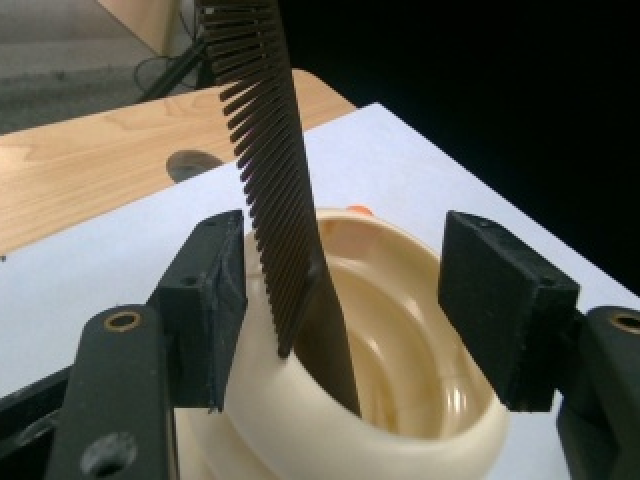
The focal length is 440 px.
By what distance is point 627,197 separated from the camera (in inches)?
30.86

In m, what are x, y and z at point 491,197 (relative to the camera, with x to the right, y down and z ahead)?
(0.172, -0.044, 0.446)

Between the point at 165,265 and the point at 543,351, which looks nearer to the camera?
the point at 543,351

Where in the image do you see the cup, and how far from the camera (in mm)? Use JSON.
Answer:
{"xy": [397, 401], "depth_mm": 178}

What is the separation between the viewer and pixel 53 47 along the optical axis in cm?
148.2

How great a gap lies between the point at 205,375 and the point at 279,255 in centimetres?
3.0

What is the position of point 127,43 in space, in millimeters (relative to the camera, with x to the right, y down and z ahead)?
(-767, -783, 1682)

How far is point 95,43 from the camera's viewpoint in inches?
62.83

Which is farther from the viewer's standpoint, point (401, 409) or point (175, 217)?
point (175, 217)

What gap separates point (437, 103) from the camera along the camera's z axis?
3.236 feet

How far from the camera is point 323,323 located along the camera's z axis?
12.3cm

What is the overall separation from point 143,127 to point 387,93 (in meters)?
0.839

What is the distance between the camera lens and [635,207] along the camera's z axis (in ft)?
2.558

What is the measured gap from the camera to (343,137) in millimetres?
407

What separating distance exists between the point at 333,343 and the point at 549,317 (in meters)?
0.067

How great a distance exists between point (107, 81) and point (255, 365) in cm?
167.0

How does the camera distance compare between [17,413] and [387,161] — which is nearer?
[17,413]

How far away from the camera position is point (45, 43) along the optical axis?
1472 mm
